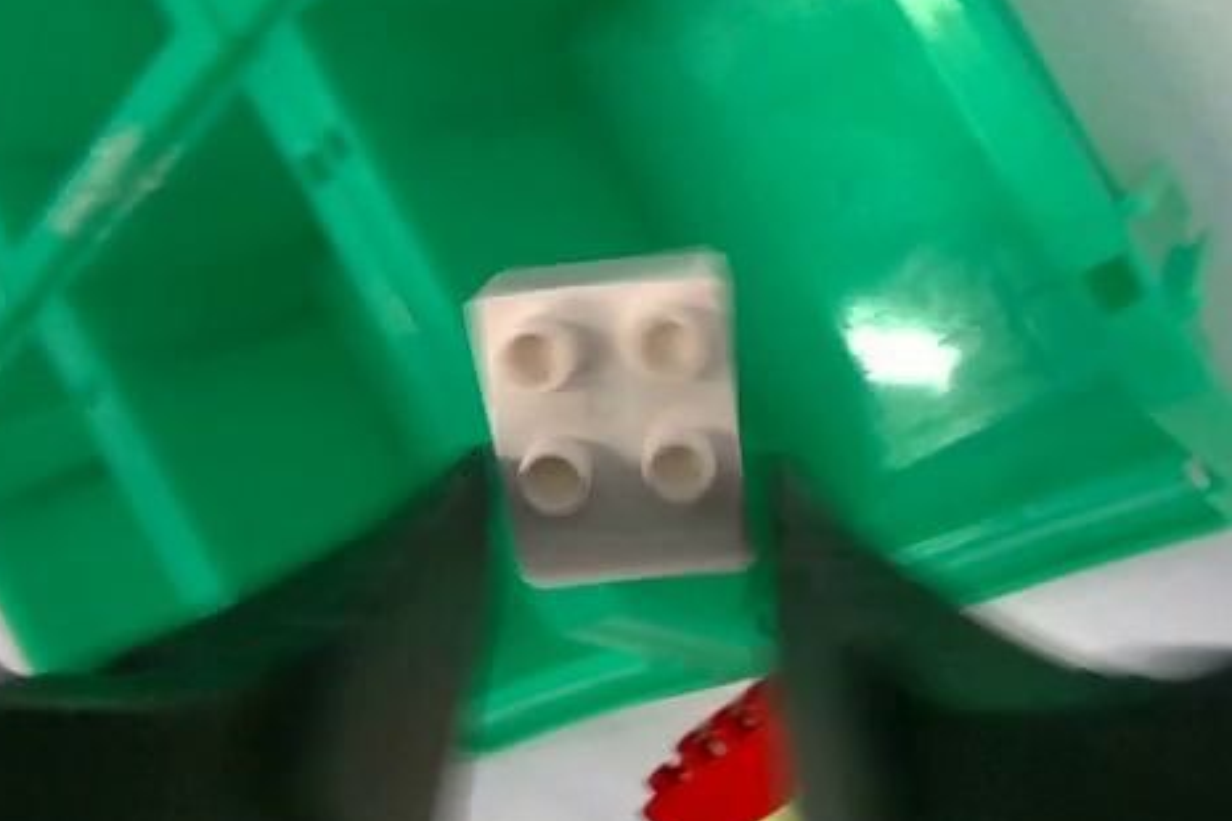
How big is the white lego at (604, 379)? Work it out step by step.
Real size ≈ 4.1 cm
Edges: (594, 262), (621, 576)
Apparent size = sqrt((621 - 594)^2 + (576 - 262)^2) = 315 px
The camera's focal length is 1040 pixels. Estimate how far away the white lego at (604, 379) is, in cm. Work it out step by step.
Depth = focal length * real size / apparent size = 1040 * 4.1 / 315 = 13.5 cm
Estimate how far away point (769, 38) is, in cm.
23.3
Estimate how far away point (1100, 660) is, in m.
0.236
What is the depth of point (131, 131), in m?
0.223
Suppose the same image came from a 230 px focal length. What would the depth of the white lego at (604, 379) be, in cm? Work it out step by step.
Depth = focal length * real size / apparent size = 230 * 4.1 / 315 = 3.0 cm
